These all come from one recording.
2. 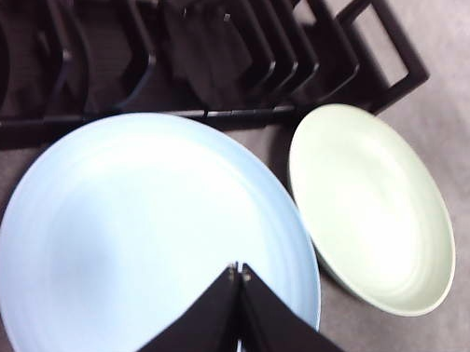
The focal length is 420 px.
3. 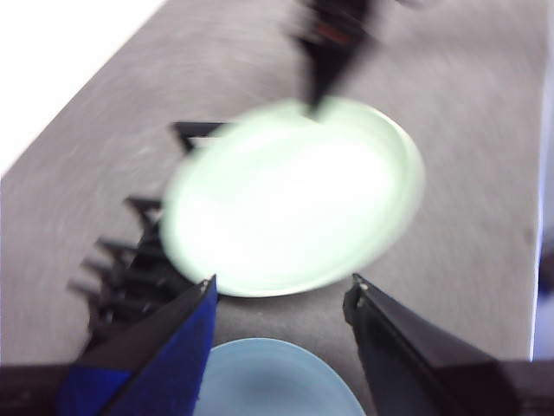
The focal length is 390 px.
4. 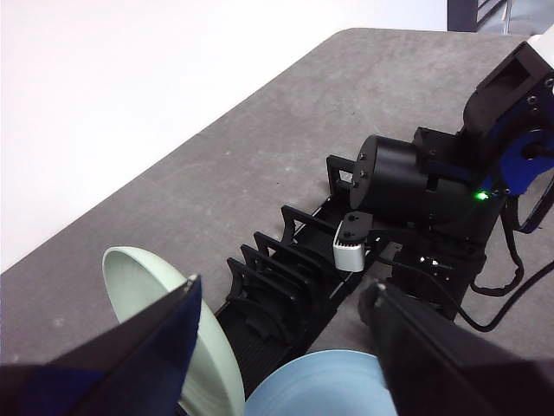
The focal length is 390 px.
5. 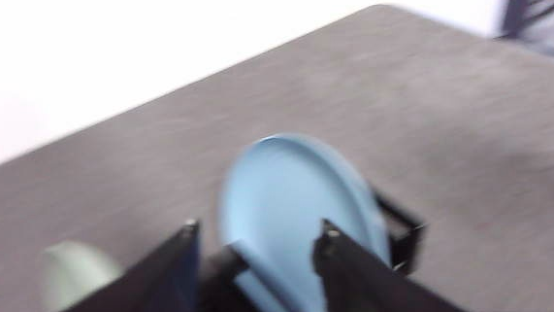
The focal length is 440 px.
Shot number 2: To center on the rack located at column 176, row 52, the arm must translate left.
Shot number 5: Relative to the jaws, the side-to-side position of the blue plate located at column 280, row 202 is 2.2 centimeters to the right.
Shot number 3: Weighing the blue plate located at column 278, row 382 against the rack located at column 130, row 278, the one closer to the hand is the blue plate.
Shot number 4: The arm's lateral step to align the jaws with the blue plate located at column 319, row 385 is 3.6 centimeters to the right.
